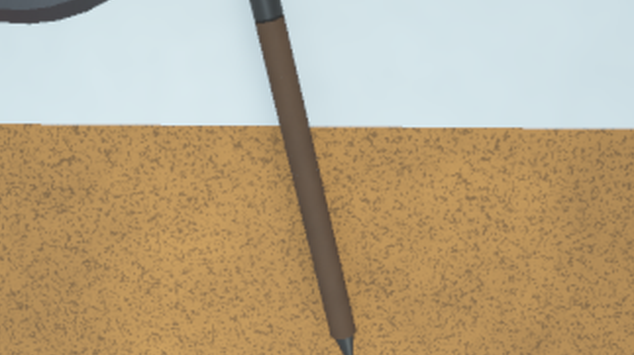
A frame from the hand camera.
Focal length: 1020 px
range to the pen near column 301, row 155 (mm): 337
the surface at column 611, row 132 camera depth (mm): 348
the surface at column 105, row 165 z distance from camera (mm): 348
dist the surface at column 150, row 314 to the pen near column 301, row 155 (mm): 87
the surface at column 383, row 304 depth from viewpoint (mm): 371
